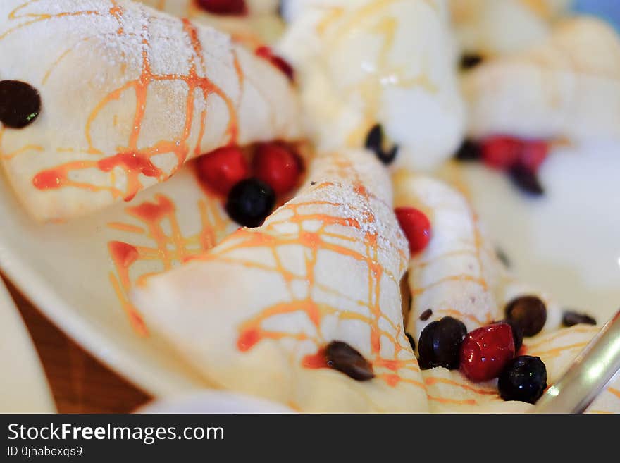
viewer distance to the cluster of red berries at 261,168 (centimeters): 22.5
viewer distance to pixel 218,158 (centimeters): 21.6
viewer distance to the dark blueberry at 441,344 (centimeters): 19.8
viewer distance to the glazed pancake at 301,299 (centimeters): 18.4
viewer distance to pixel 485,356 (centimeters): 19.5
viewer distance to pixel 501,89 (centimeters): 27.1
